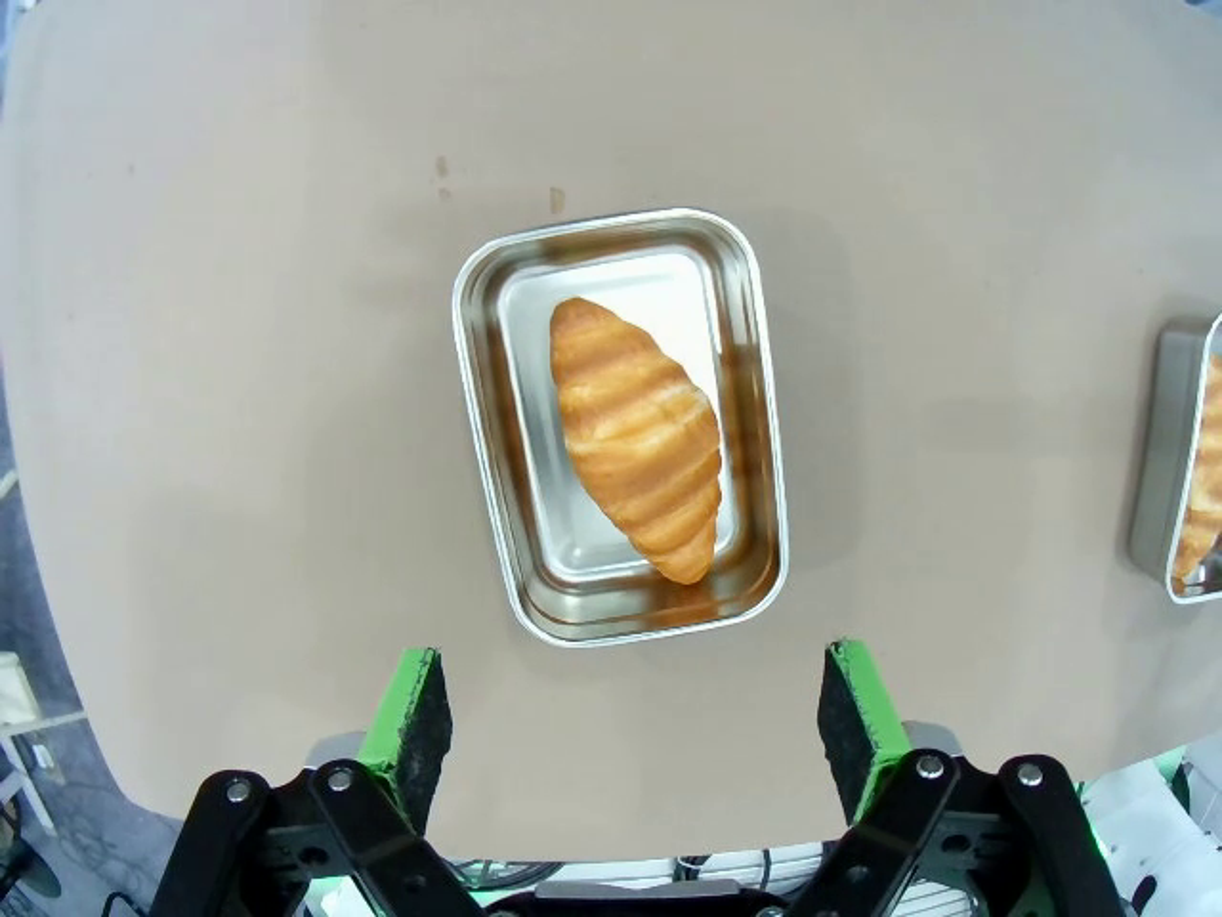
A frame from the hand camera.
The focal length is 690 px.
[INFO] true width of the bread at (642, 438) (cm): 6.6
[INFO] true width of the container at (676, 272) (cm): 13.3
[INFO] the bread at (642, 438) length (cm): 11.9
